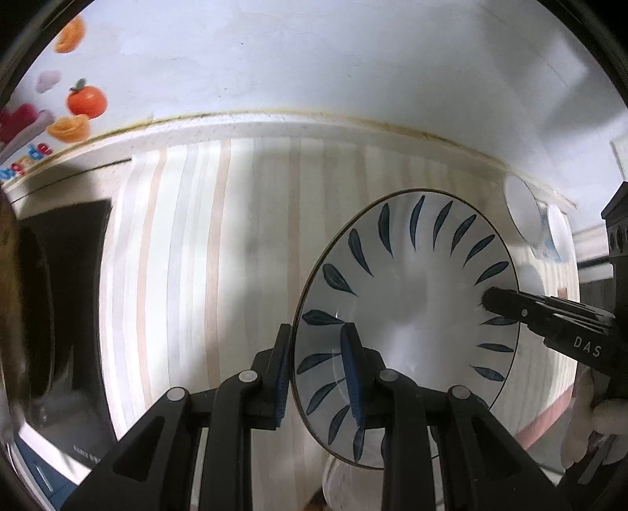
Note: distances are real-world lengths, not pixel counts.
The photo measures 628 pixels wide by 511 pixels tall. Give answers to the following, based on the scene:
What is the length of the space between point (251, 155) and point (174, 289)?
17.2 cm

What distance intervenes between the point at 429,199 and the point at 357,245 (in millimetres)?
74

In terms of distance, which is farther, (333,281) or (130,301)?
(130,301)

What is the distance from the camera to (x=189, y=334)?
0.696ft

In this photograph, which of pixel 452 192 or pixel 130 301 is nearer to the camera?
pixel 130 301

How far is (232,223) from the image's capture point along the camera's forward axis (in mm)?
239

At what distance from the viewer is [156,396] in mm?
191

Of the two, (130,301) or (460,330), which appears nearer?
(460,330)

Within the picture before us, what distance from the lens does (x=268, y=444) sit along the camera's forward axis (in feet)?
0.662

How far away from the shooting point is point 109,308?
19.8 centimetres

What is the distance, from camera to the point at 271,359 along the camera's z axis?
0.292ft

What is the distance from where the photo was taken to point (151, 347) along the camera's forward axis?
0.201 m

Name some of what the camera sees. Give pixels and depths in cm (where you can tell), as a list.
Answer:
- leaf-patterned plate (408, 326): 15.9 cm
- striped tabletop (220, 252): 23.2 cm
- dark appliance (67, 315)

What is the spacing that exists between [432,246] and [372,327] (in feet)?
0.252

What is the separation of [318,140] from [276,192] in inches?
3.64

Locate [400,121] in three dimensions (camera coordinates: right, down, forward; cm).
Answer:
(11.2, -18.9, 26.0)

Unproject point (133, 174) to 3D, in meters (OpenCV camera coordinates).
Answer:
(-0.230, -0.117, 0.224)

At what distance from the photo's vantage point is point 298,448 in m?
0.205
